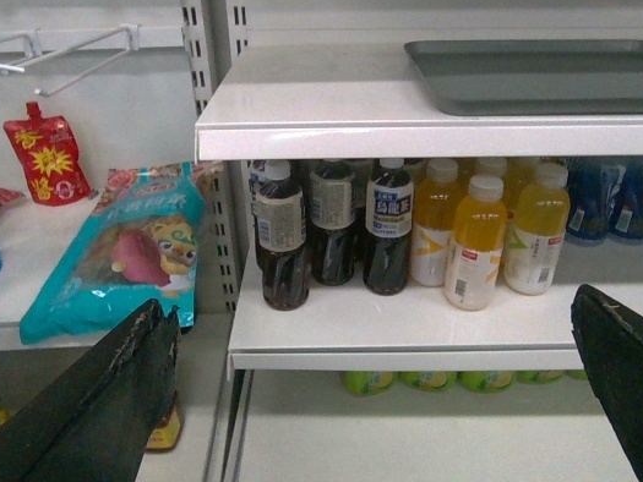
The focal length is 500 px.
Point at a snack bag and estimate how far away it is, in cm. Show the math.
Location: (45, 146)
Edges: (27, 103), (67, 204)
Size in pixels = √((67 − 27)² + (204 − 103)²) = 109 px
Actual size ≈ 17.8 cm
Distance = focal length × actual size ÷ size in pixels = 500 × 17.8 ÷ 109 = 81.7 cm
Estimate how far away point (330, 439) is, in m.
0.808
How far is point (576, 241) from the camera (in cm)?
81.5
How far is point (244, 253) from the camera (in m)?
0.999
